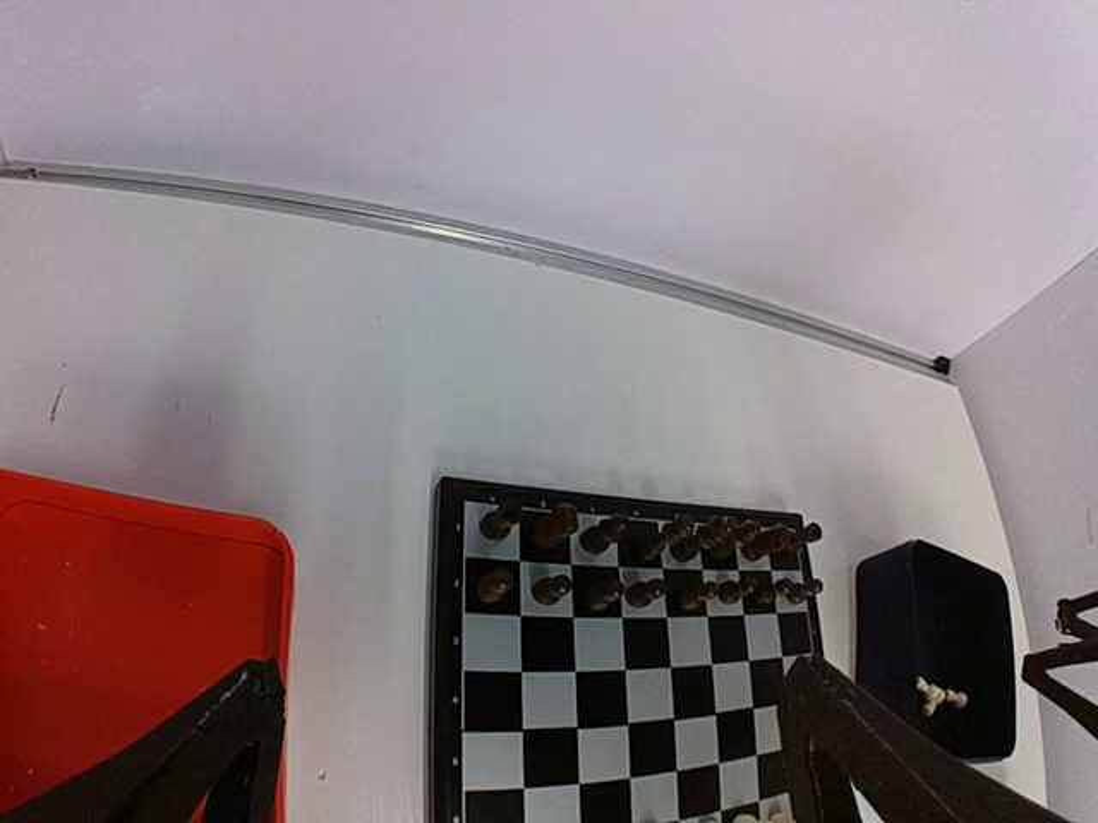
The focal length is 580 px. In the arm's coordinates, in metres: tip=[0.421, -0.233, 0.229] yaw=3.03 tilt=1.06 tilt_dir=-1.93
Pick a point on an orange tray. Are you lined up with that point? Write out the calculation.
Orange tray: pixel (138, 635)
Going straight down, the gripper lands at: (362, 712)
Error right in the picture ≈ -0.123 m
Error up in the picture ≈ 0.019 m
Picture right, in the arm's axes = (cos(yaw), sin(yaw)) = (cos(3.03), sin(3.03)) = (-0.994, 0.111)
Picture up, in the arm's axes = (-sin(yaw), cos(yaw)) = (-0.111, -0.994)
Move = error right × picture right + error up × picture up = -0.123 × (-0.994, 0.111) + 0.019 × (-0.111, -0.994) = (0.120, -0.033) m
New position = tip + move = (0.421, -0.233) + (0.120, -0.033) = (0.541, -0.266) m
Length of the move = √(0.120² + (-0.033)²) = 0.124 m
Lined up (within 0.02 m)? 0.124 ≥ 0.02, so no
